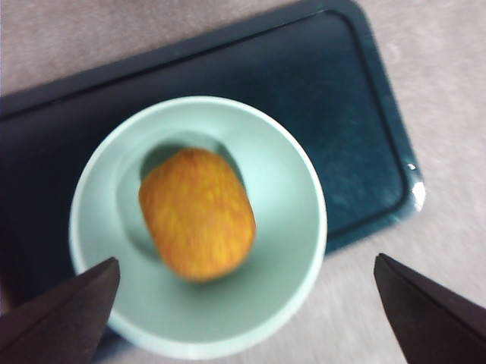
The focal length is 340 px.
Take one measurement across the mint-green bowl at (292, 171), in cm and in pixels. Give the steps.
Real span ~ 12.8 cm
Edge pixels: (129, 117), (269, 336)
Apparent span = sqrt((269 - 129)**2 + (336 - 117)**2) = 260 px
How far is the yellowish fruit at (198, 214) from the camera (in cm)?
18.3
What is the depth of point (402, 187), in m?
0.25
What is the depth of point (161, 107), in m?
0.16
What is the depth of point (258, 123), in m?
0.18
